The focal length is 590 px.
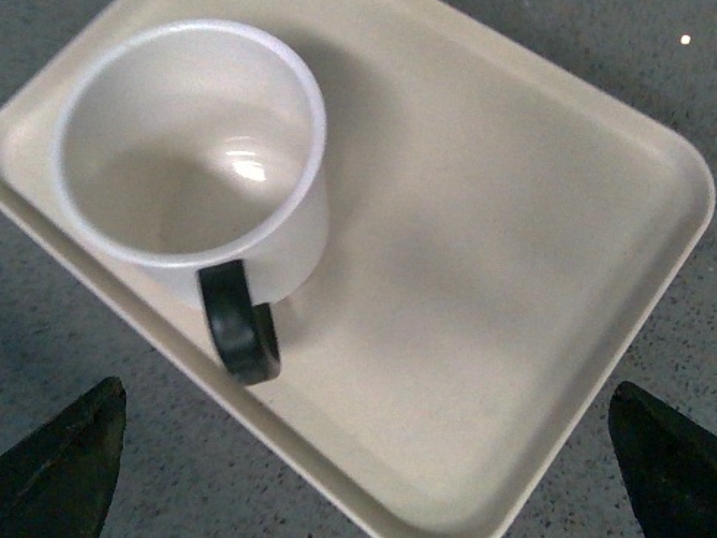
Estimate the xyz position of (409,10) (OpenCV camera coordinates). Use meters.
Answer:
(0.027, -0.138, 0.313)

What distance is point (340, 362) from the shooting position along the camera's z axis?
9.85 inches

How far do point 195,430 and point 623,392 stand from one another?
0.19m

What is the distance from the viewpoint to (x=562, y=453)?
0.780ft

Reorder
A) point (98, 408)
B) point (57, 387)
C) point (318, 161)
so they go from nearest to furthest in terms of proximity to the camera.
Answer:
point (98, 408), point (318, 161), point (57, 387)

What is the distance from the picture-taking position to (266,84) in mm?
215

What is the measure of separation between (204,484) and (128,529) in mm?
35

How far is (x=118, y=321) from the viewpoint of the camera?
0.851ft

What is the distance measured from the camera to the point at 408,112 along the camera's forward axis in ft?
0.96

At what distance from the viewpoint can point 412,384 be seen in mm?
247

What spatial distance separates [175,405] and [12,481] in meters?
0.18

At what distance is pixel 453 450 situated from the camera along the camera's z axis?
238mm

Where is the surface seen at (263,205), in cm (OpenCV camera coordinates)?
(-4.5, -3.0, 27.4)

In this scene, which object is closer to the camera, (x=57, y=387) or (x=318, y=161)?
(x=318, y=161)

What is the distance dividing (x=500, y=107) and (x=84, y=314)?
223mm

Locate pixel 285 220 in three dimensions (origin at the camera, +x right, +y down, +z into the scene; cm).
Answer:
(-2.3, -1.5, 18.2)

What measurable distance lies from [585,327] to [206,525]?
178mm

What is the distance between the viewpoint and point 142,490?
0.770 feet

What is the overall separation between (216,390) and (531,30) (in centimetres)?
24.1

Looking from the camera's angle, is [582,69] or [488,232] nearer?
[488,232]

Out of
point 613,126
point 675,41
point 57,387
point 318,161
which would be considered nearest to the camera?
point 318,161

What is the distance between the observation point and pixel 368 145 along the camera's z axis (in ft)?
0.94

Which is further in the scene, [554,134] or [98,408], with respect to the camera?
[554,134]
